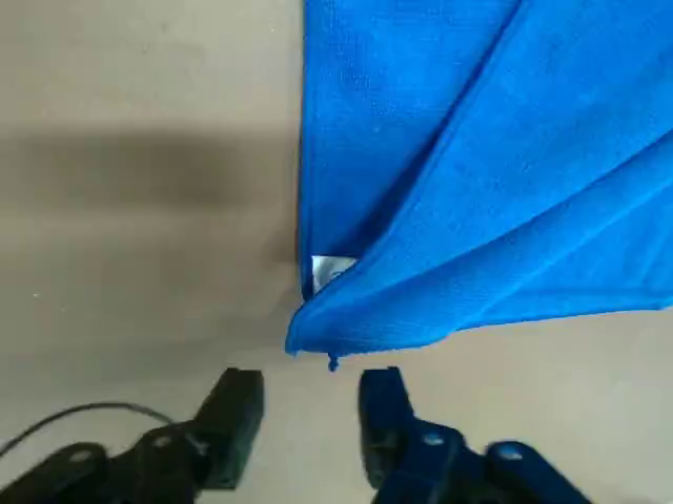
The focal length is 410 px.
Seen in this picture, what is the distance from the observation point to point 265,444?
24.8cm

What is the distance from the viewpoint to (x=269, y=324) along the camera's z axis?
213 mm

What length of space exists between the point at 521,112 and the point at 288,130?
0.361ft

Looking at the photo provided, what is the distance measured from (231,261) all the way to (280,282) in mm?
26

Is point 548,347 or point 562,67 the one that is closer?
point 562,67

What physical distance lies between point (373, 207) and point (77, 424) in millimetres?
192

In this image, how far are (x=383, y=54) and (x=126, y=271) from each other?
14.7 centimetres

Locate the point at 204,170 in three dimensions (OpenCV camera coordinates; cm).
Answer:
(-5.8, -3.7, 17.3)

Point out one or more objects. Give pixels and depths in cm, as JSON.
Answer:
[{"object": "small white tag", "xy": [332, 269], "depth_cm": 20.1}]

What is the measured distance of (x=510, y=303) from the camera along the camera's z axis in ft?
0.793

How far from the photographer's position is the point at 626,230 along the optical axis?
23.8cm

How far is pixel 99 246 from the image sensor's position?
177 millimetres

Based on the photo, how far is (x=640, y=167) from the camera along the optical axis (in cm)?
22.0

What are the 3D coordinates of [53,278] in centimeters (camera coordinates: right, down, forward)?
(-12.7, 1.0, 17.9)

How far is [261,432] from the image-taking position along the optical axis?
0.243 metres

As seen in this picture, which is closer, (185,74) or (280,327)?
(185,74)

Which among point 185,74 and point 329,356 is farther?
point 329,356

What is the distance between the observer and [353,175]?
186mm
